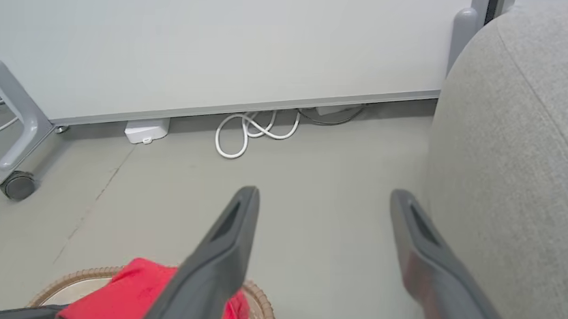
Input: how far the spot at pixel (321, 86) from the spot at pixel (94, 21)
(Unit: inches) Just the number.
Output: 17.3
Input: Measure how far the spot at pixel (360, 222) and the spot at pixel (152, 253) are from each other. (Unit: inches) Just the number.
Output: 14.2
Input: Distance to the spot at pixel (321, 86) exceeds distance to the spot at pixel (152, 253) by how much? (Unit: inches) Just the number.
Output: 4.0
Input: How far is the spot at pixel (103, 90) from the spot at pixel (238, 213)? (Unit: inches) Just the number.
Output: 31.3
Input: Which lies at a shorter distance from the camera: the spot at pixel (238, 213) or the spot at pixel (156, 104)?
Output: spot at pixel (238, 213)
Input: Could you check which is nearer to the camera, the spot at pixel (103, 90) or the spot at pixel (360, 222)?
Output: spot at pixel (360, 222)
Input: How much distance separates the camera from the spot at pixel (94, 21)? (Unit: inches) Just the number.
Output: 26.4
